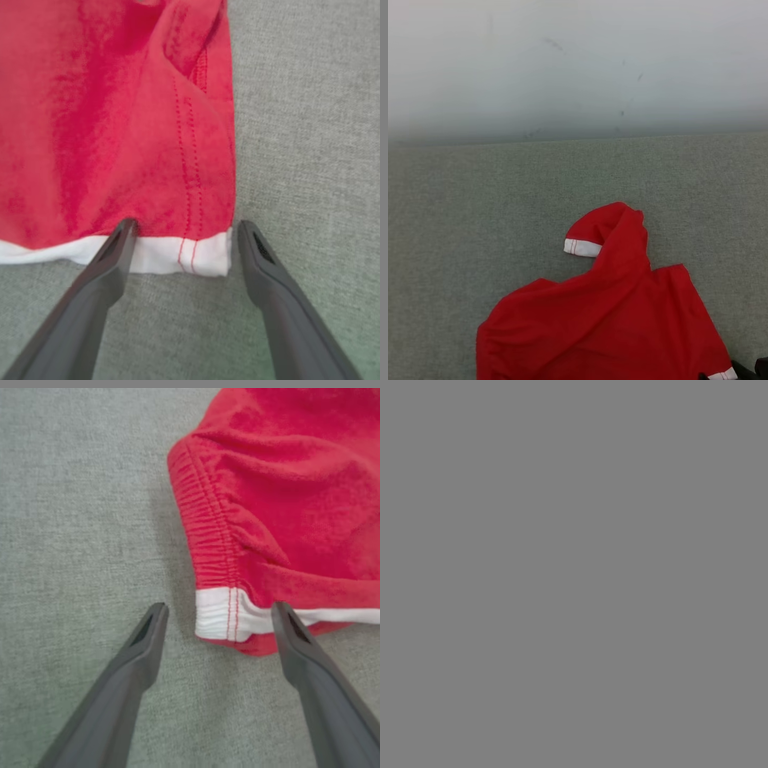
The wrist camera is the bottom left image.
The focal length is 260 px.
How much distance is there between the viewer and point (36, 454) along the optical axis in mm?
132

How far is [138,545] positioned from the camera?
12.1 centimetres

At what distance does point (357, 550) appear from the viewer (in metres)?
0.130

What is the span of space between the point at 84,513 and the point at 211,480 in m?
0.061

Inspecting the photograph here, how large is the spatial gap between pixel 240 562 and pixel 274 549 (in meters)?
0.016

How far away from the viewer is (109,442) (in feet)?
0.477

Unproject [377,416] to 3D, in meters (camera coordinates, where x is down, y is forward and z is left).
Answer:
(-0.099, 0.143, -0.114)

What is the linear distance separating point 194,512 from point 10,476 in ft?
0.295

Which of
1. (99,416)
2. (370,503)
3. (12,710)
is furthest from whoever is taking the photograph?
(99,416)

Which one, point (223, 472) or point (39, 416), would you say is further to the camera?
point (39, 416)

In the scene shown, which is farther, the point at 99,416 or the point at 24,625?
the point at 99,416

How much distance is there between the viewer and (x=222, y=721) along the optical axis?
11.3 centimetres

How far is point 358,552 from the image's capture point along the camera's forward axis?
0.130 m

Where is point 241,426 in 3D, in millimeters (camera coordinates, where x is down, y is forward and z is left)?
(-68, 112, -23)

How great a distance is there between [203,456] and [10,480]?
90 millimetres

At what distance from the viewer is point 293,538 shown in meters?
0.116

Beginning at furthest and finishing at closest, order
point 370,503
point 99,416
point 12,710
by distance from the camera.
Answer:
point 99,416 → point 370,503 → point 12,710

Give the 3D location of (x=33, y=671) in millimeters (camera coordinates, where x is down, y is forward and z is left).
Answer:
(35, 100, 58)

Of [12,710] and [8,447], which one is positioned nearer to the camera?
[12,710]

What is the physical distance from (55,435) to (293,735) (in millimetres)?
194

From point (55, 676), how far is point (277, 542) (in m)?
0.105

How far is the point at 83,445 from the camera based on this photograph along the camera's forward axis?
0.463 feet

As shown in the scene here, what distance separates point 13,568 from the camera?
0.108 metres
